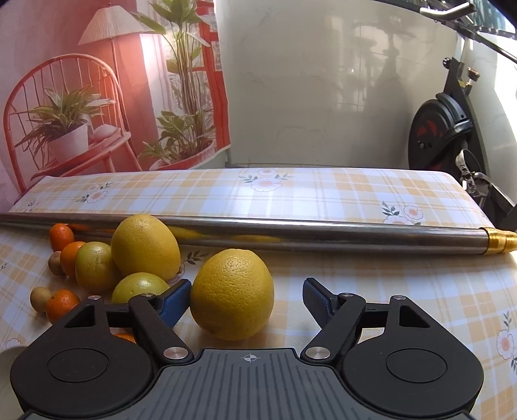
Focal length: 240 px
camera depth of the yellow lemon ... 11.3 cm
estimated depth of the exercise bike ... 65.9 cm
estimated width of the yellow lemon ... 4.5 cm
